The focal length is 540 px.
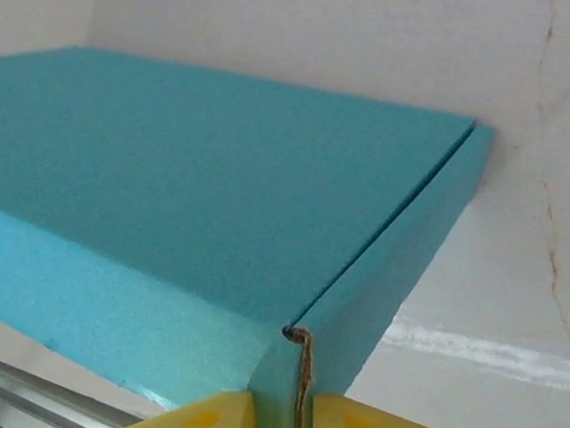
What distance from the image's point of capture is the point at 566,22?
0.171 metres

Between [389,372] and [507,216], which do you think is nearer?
[507,216]

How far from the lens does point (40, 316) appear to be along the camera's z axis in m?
0.121

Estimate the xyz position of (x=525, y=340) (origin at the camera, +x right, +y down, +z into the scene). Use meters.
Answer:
(0.084, 0.044, 0.190)

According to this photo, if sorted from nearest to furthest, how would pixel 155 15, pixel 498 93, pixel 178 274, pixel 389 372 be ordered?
1. pixel 178 274
2. pixel 498 93
3. pixel 389 372
4. pixel 155 15

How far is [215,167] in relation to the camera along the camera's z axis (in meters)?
0.135

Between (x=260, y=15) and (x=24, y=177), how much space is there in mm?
128

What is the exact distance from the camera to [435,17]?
0.618 feet

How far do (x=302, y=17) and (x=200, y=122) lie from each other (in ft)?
0.240

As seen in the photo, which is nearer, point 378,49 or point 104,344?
point 104,344

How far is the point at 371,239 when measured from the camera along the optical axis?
0.110 metres

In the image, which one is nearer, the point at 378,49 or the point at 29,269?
the point at 29,269

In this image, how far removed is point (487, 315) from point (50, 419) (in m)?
0.272

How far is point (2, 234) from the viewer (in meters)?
0.115

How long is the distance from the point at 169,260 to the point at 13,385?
0.999 feet

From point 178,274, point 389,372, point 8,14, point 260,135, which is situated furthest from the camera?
point 8,14

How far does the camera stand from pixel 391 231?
0.115 metres

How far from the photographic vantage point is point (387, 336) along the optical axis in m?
0.214

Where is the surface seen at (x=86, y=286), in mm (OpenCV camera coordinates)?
(-39, 14, 106)

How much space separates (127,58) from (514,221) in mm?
172

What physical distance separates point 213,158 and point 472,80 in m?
0.099

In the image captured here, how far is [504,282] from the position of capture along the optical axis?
7.49 inches

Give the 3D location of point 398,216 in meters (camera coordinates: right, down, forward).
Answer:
(0.025, 0.001, 0.122)
